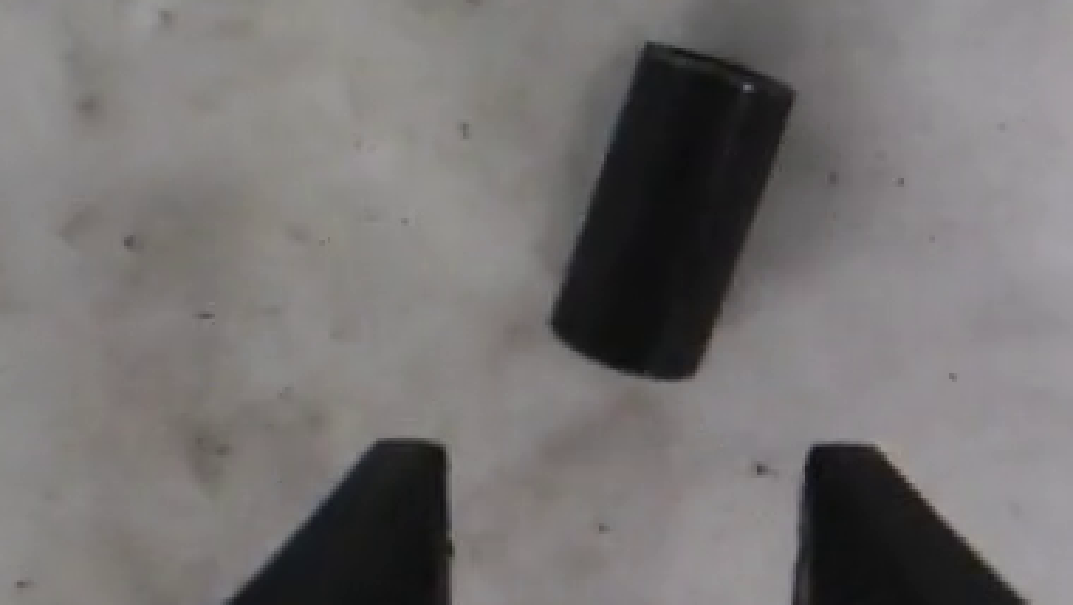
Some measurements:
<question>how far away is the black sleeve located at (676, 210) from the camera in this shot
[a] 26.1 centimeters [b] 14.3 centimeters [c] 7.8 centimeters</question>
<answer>b</answer>
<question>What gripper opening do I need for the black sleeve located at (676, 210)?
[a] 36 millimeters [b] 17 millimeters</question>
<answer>b</answer>
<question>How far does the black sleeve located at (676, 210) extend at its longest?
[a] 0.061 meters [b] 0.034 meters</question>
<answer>b</answer>
